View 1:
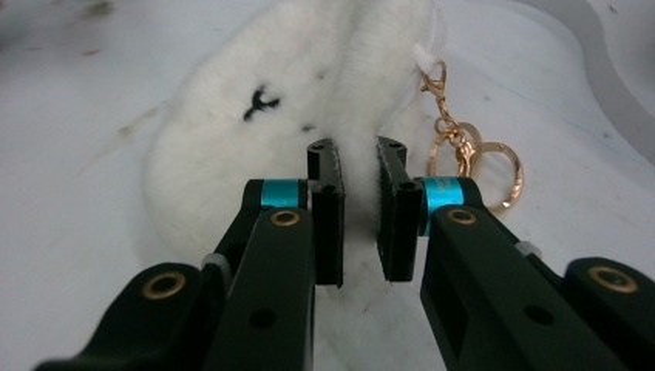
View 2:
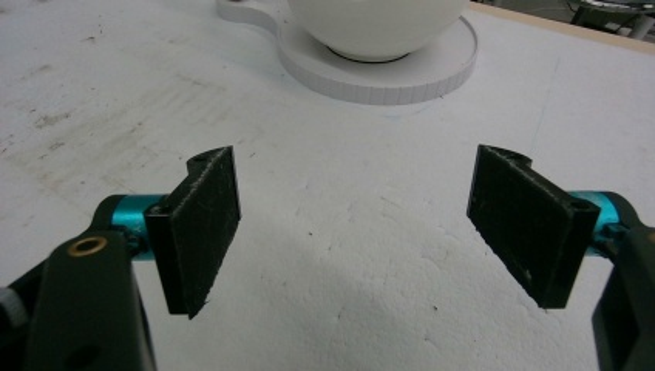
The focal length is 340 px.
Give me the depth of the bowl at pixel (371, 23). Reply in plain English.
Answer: Looking through the camera, the bowl at pixel (371, 23) is about 20.8 centimetres away.
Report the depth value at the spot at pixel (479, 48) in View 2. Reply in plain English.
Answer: The camera is separated from the spot at pixel (479, 48) in View 2 by 29.1 centimetres.
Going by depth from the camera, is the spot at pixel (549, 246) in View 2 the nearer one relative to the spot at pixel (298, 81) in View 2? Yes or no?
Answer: Yes
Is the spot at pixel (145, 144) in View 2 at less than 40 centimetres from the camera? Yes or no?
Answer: Yes
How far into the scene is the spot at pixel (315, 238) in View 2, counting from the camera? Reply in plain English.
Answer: Measured from the camera, the spot at pixel (315, 238) in View 2 is 17.0 centimetres away.
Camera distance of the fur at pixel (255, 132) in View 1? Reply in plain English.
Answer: In camera coordinates, the fur at pixel (255, 132) in View 1 has a depth of 13.5 centimetres.
